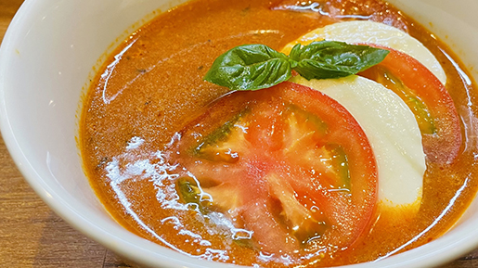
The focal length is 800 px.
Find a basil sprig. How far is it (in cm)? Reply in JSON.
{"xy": [282, 65], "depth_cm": 24.8}
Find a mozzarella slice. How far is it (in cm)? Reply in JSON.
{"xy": [376, 39], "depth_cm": 27.4}
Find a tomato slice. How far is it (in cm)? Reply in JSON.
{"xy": [281, 169], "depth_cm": 23.1}
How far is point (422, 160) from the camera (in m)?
0.241
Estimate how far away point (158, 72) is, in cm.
27.1
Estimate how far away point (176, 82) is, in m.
0.267
